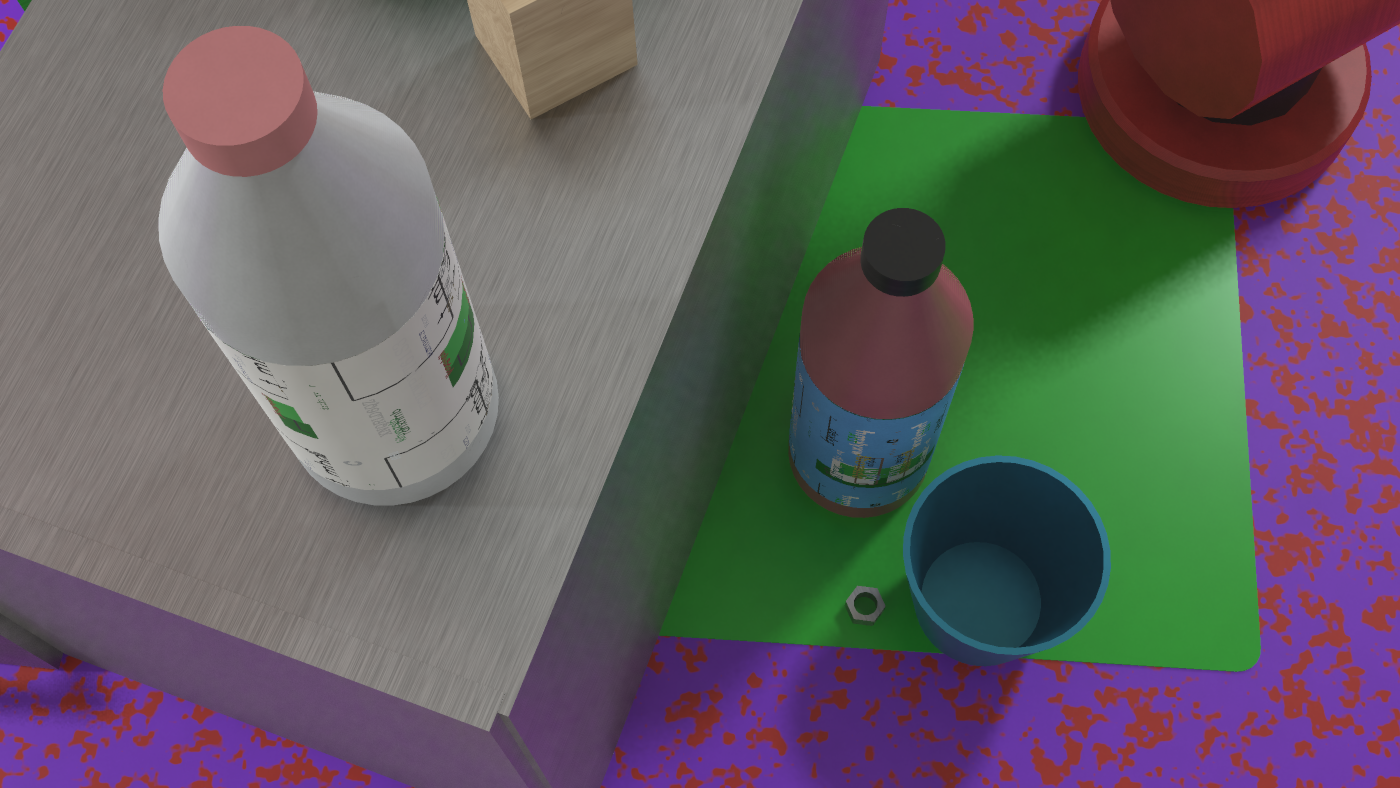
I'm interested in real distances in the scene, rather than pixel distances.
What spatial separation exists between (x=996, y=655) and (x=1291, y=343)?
0.827 feet

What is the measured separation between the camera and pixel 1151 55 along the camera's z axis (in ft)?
2.607

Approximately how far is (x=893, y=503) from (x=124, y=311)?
0.377 metres

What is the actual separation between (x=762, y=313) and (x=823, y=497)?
0.094 m

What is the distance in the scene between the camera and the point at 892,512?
2.582ft

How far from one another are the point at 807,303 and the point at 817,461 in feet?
0.346

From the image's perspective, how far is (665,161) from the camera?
1.811 feet

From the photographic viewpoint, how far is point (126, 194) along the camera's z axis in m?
0.550

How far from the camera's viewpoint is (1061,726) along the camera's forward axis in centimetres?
74.8

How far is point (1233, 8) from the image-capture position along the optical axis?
28.21 inches

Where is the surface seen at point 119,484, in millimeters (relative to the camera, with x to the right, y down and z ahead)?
(-180, 28, 511)

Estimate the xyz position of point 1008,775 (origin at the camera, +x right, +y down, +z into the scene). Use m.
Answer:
(0.139, 0.172, 0.740)

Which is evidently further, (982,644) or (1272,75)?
(1272,75)

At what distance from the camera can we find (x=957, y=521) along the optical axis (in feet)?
2.472

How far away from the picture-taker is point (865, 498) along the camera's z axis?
0.759m

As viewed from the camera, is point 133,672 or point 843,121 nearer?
point 133,672

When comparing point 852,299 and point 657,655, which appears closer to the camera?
point 852,299

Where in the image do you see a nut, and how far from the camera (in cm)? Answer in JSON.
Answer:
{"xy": [872, 596], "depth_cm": 76.6}

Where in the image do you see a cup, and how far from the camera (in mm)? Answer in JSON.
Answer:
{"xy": [1004, 560], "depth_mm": 773}
